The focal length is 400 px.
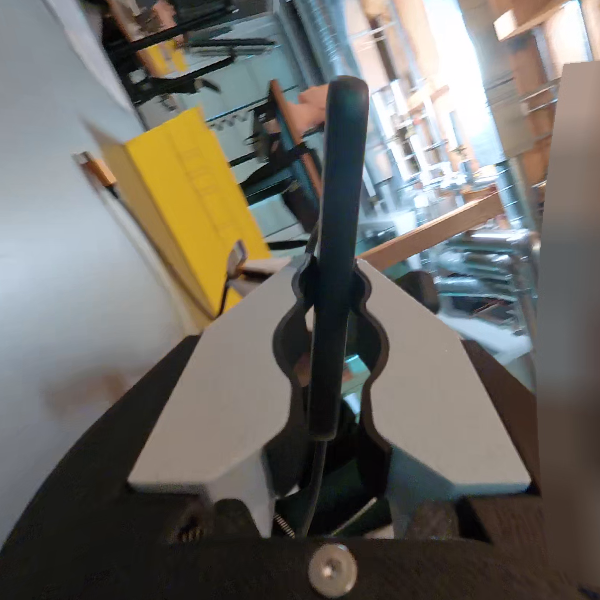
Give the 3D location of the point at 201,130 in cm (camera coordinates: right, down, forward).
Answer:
(-11.3, -20.5, 49.8)

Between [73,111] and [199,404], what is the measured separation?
37.9 centimetres

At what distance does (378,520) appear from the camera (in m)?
0.387

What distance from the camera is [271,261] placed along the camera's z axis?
314mm

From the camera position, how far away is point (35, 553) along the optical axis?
6.0 cm

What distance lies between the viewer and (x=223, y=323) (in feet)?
0.333

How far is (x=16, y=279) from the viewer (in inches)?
6.62

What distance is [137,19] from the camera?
11.801 feet

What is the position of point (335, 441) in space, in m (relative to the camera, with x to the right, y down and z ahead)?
(0.047, 0.165, 0.467)

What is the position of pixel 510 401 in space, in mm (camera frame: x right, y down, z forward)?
(42, 20, 74)

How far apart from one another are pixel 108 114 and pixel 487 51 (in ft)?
9.409

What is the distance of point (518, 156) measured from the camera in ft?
8.959

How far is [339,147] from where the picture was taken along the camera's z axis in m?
0.103

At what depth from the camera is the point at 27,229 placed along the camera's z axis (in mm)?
195
